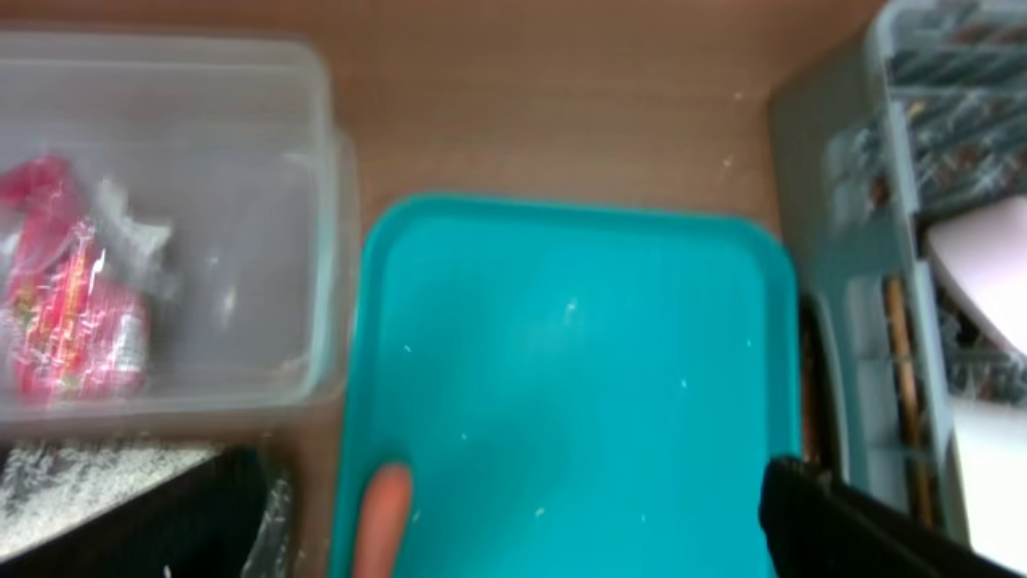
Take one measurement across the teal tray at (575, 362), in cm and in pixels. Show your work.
Real size: about 30.4 cm
Opposite edges: (350, 383), (799, 416)
Size in the image = sqrt((799 - 350)^2 + (416 - 383)^2) = 450 px
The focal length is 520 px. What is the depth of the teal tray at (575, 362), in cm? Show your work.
Depth = focal length * real size / size in the image = 520 * 30.4 / 450 = 35.1 cm
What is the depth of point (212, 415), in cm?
33.3
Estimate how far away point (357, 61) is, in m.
0.38
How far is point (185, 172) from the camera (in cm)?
35.2
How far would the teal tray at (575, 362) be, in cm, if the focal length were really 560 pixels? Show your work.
Depth = focal length * real size / size in the image = 560 * 30.4 / 450 = 37.8 cm
